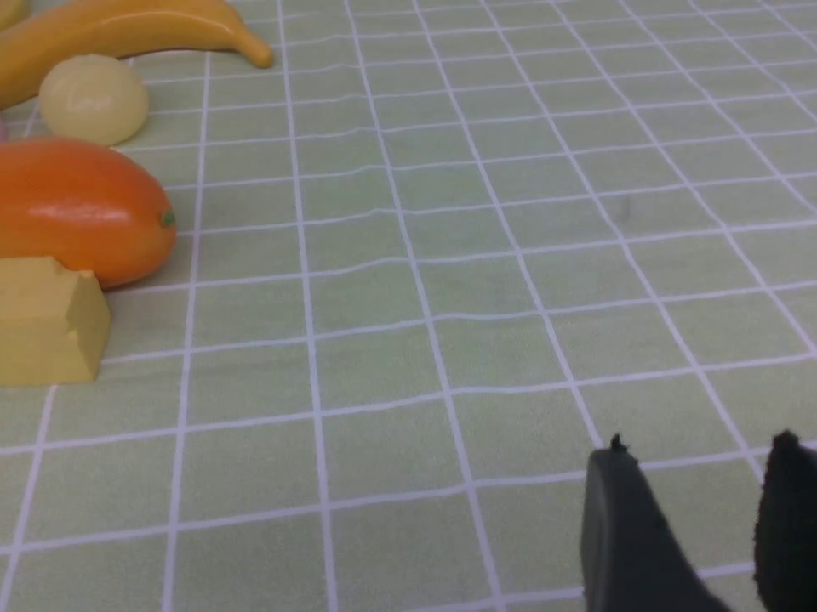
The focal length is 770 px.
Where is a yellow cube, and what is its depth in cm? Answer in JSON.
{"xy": [41, 315], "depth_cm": 27.5}
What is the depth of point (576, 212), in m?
0.373
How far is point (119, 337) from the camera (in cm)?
31.6
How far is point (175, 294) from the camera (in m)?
0.334
